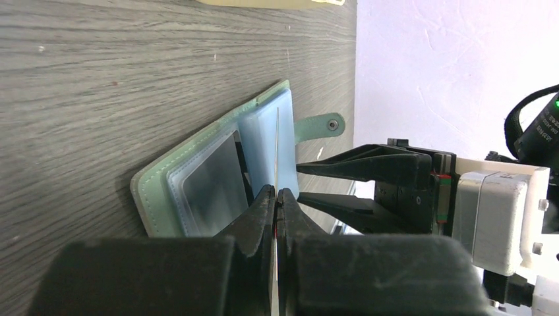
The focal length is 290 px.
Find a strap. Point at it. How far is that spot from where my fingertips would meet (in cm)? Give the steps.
Where the fingertips would meet: pixel (274, 194), depth ≈ 14.9 cm
Strap: pixel (321, 126), depth ≈ 24.6 cm
Ahead = object depth - fingertip depth = 24.6 - 14.9 = 9.7 cm
Right of the fingertips ≈ 3.9 cm
Down from the fingertips ≈ -4.6 cm
Straight-line distance = √(ahead² + right² + down²) = √(9.7² + 3.9² + (-4.6)²) = 11.4 cm
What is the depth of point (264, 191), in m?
0.14
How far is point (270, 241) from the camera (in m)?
0.09
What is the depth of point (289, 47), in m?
0.24
